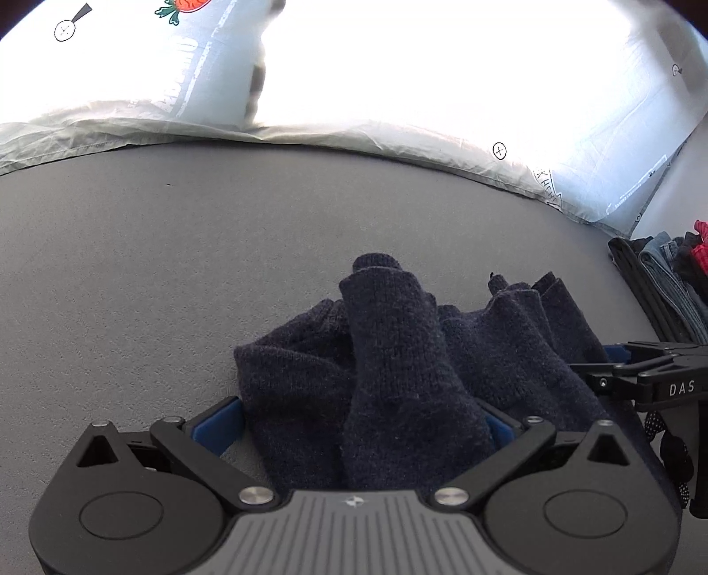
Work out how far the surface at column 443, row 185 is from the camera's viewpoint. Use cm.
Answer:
approximately 36.9 centimetres
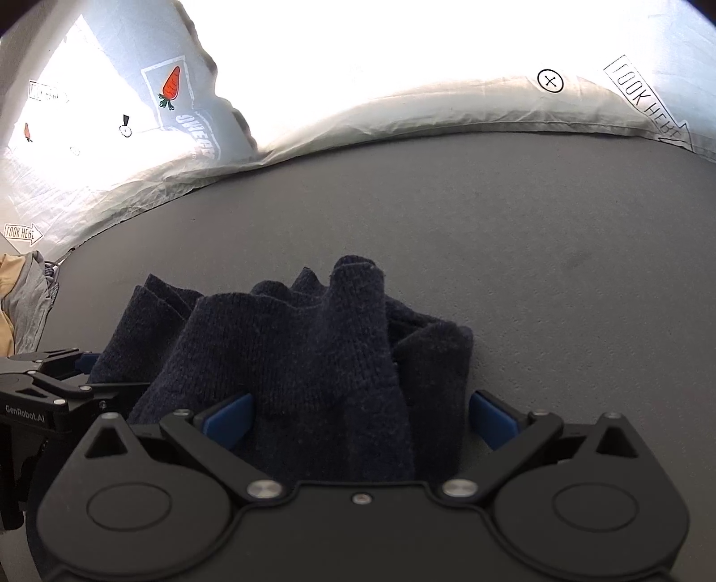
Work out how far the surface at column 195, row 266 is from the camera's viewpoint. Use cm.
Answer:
approximately 30.1 centimetres
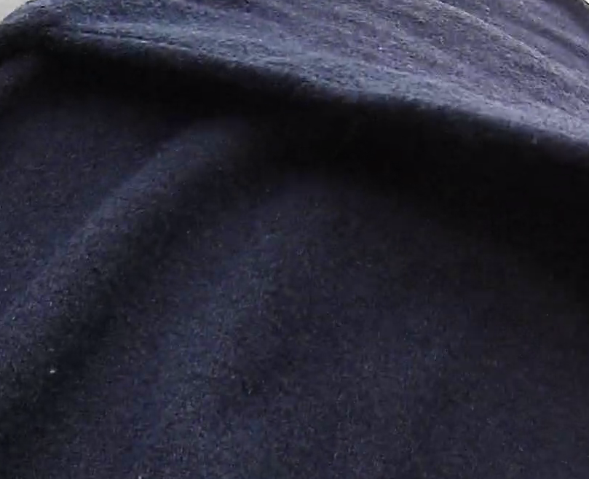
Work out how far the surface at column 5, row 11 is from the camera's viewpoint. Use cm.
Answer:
approximately 26.4 centimetres
